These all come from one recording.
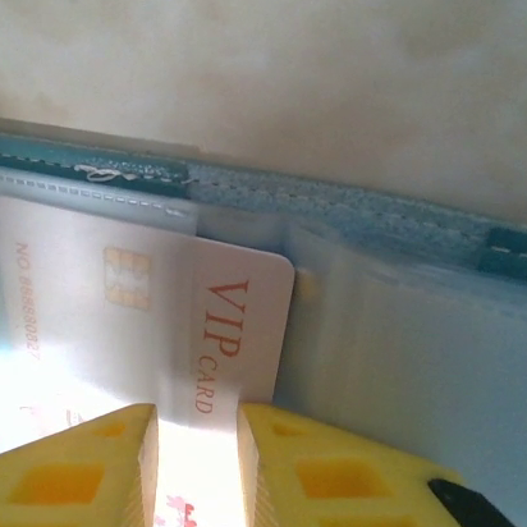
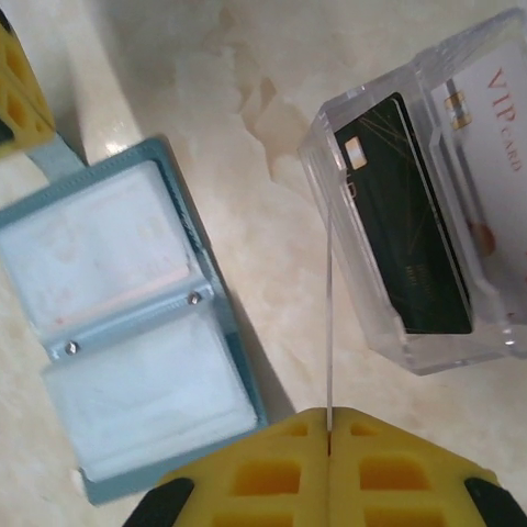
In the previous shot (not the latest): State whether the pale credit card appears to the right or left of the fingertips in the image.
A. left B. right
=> A.
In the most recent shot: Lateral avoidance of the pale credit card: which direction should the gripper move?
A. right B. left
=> B.
